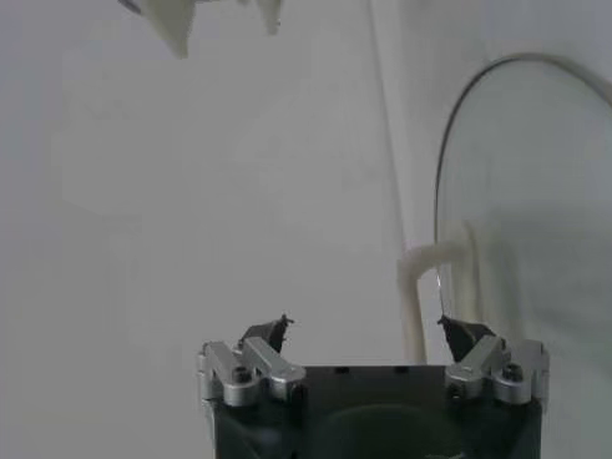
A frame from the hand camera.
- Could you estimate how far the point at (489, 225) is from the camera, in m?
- 0.248 m
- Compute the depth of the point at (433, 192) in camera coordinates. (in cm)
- 36.5 cm
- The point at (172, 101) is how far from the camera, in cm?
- 56.1 cm
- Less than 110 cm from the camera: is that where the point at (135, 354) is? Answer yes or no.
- yes
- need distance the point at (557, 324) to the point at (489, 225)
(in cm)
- 7.6 cm
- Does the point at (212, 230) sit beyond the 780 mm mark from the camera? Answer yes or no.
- no
